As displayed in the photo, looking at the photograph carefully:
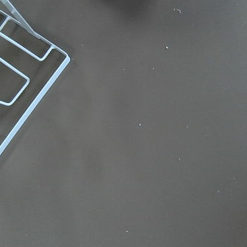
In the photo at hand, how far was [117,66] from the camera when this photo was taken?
16.55 inches

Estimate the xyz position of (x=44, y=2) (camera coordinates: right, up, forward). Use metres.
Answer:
(-0.112, 0.172, 0.441)

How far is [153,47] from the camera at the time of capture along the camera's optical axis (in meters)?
0.421

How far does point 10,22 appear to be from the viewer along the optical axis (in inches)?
17.22

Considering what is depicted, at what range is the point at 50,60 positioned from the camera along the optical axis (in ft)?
1.401

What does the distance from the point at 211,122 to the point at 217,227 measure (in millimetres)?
129

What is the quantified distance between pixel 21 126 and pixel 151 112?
0.174m

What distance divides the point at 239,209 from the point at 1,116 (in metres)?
0.327

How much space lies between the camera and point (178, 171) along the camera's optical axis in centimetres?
39.5

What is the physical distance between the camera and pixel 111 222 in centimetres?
39.1

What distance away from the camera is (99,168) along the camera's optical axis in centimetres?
40.2

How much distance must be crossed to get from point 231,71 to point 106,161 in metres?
0.200

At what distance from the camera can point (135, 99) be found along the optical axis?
0.412m

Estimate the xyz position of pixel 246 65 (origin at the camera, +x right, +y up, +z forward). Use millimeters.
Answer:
(162, 77, 409)

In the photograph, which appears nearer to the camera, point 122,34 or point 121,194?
point 121,194

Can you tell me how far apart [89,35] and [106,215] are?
0.241 meters

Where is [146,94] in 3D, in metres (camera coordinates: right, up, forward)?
(0.030, 0.038, 0.412)

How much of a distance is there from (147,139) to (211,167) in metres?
0.087

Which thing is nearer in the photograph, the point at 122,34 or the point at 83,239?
the point at 83,239

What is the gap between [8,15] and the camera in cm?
43.9

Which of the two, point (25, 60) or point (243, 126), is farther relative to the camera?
point (25, 60)
